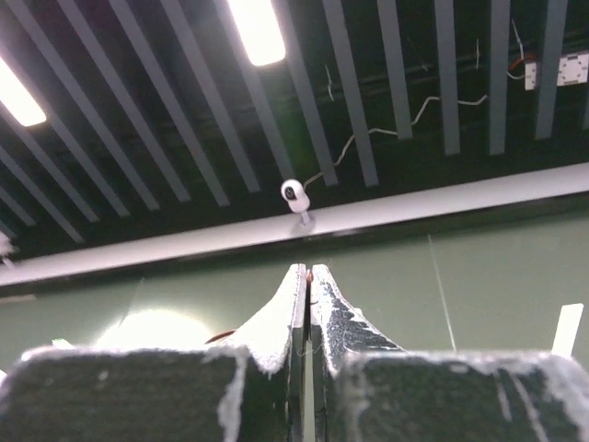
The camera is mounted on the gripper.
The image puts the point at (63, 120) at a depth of 2.36 meters.
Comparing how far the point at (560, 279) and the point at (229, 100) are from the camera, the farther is the point at (229, 100).
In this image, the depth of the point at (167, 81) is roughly 2.20 meters.
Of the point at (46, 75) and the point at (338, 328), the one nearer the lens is the point at (338, 328).
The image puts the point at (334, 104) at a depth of 2.38 meters.
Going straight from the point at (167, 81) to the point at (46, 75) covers 0.65 meters.
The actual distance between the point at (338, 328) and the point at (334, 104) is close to 2.41 meters.
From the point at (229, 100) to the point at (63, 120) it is 0.97 meters.
